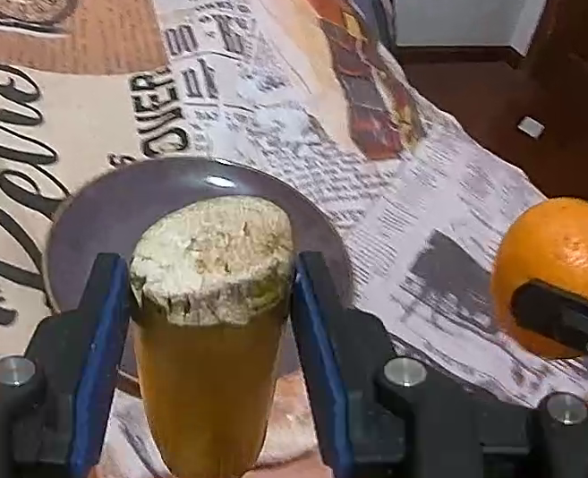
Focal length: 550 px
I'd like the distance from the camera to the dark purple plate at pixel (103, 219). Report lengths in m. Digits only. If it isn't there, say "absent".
0.350
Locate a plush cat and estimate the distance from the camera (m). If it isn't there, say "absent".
absent
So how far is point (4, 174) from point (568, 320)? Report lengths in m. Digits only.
0.371
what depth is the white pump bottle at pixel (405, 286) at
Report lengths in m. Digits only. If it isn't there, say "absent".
absent
